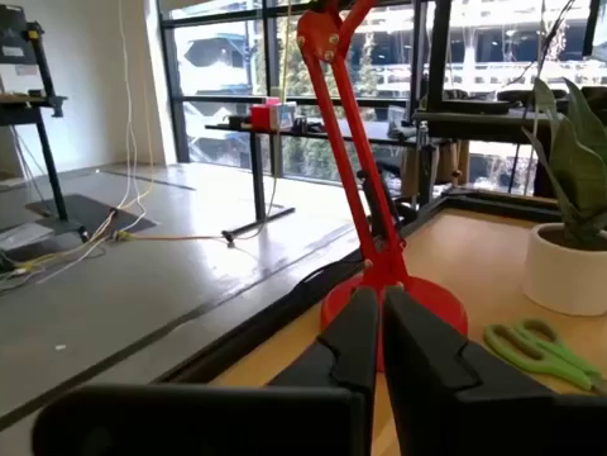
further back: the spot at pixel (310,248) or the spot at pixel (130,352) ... the spot at pixel (310,248)
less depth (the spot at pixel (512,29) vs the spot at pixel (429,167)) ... the spot at pixel (429,167)
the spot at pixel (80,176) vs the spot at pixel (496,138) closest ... the spot at pixel (496,138)
